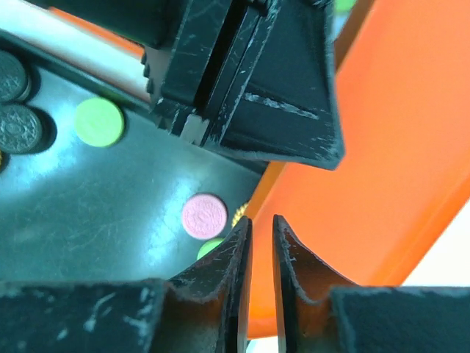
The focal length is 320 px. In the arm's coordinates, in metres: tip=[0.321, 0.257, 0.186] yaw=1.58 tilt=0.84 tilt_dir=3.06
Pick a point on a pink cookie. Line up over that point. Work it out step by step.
Pink cookie: at (205, 212)
Where the gripper would land: (248, 193)
Error right in the picture ≈ -0.042 m
Error up in the picture ≈ -0.018 m
Picture right, in the arm's axes = (cos(yaw), sin(yaw)) = (cos(1.58), sin(1.58)) = (-0.009, 1.000)
Picture up, in the arm's axes = (-sin(yaw), cos(yaw)) = (-1.000, -0.009)
Move = error right * picture right + error up * picture up = -0.042 * (-0.009, 1.000) + (-0.018) * (-1.000, -0.009) = (0.018, -0.042) m
New position = tip + move = (0.321, 0.257) + (0.018, -0.042) = (0.339, 0.215) m
Length of the move = sqrt(0.018^2 + (-0.042)^2) = 0.046 m
Lined up to begin with (within 0.02 m)? 0.046 >= 0.02, so no
